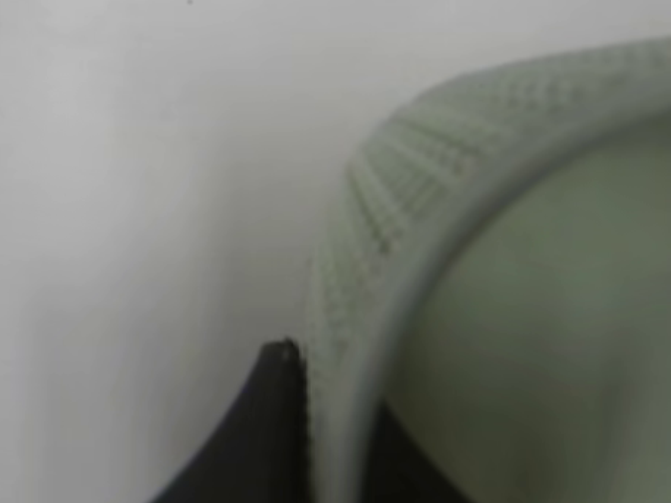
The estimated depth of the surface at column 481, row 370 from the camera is 16.6 cm.
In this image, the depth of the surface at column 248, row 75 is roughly 19.9 cm.
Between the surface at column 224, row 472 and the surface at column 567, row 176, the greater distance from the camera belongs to the surface at column 567, row 176.
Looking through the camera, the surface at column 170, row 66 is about 19.6 cm away.
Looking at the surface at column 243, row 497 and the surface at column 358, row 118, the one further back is the surface at column 358, row 118.
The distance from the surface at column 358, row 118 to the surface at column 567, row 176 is 6.8 cm.
